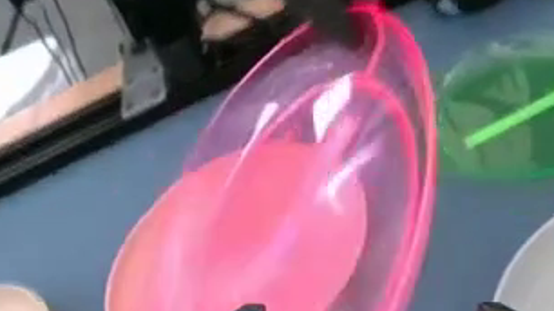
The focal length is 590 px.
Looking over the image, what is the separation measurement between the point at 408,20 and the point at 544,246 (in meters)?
0.322

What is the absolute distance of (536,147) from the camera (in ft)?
1.258

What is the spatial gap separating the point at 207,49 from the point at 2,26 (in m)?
4.370

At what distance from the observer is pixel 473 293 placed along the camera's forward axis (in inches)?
12.80

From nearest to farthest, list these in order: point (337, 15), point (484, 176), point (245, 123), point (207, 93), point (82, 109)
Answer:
point (337, 15) → point (245, 123) → point (484, 176) → point (207, 93) → point (82, 109)

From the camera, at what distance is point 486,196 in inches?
14.73

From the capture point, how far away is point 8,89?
5.127ft

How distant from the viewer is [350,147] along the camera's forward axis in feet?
0.582

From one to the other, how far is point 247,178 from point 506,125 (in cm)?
27.0

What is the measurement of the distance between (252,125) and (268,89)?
14 mm

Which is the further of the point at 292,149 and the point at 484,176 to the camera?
the point at 484,176

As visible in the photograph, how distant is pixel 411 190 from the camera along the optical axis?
0.143 m

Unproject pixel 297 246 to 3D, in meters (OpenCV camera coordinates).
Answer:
(0.007, 0.028, 0.176)

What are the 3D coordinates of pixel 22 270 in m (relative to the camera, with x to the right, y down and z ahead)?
(-0.225, 0.103, 0.534)

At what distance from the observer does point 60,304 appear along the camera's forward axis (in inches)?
18.71

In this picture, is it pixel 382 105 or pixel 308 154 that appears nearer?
pixel 382 105

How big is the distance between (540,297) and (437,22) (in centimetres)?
32.5

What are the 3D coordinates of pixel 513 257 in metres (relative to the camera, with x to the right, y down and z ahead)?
(0.140, 0.060, 0.331)

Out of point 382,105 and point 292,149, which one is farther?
point 292,149

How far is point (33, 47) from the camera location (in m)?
1.697

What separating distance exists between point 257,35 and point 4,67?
4.158 ft

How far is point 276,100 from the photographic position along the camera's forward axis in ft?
0.690

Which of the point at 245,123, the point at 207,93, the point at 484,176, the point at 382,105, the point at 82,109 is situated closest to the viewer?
the point at 382,105
